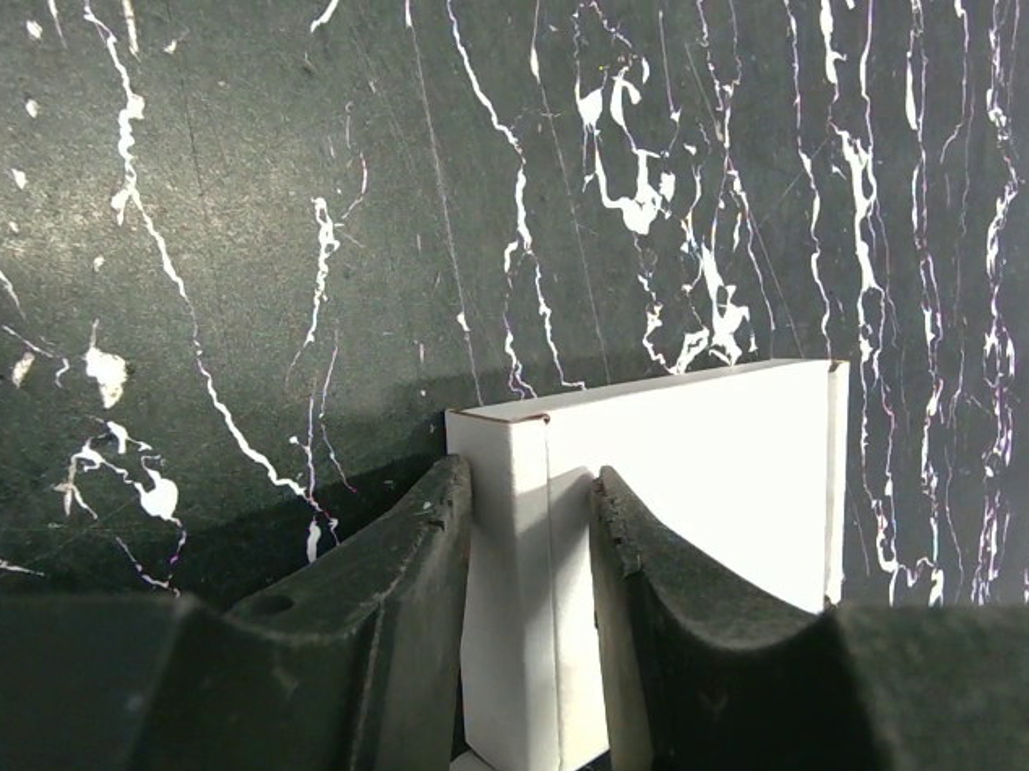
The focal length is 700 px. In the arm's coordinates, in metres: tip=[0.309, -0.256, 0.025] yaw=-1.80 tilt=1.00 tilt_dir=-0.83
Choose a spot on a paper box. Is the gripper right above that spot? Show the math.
Paper box: pixel (721, 439)
Where the gripper would land: (528, 479)
Gap right in the picture: about 0.056 m
Gap up in the picture: about 0.004 m
Picture right, in the arm's axes = (cos(yaw), sin(yaw)) = (cos(-1.80), sin(-1.80)) = (-0.227, -0.974)
Picture up, in the arm's axes = (-sin(yaw), cos(yaw)) = (0.974, -0.227)
Move = gap right * picture right + gap up * picture up = 0.056 * (-0.227, -0.974) + 0.004 * (0.974, -0.227) = (-0.009, -0.055) m
New position = tip + move = (0.309, -0.256) + (-0.009, -0.055) = (0.300, -0.311) m
Distance to move = sqrt((-0.009)^2 + (-0.055)^2) = 0.056 m
Lined up (within 0.02 m)? 0.056 >= 0.02, so no
